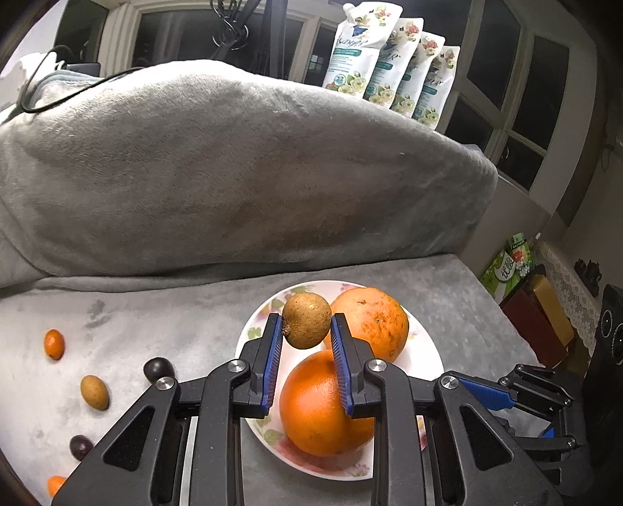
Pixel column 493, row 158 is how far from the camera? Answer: About 52.7in from the camera.
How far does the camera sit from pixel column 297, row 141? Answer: It's 6.7in away.
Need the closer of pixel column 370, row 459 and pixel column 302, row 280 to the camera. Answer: That's pixel column 370, row 459.
